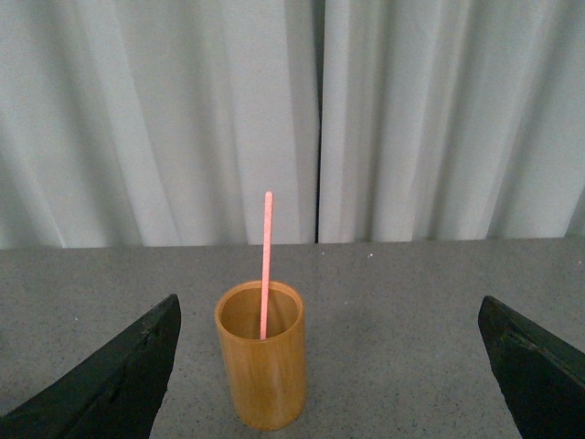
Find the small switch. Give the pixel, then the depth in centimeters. I don't see the small switch anywhere in the frame.
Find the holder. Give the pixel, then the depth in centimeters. (262, 365), 31.1 centimetres
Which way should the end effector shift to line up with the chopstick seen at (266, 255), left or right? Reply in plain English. The answer is left.
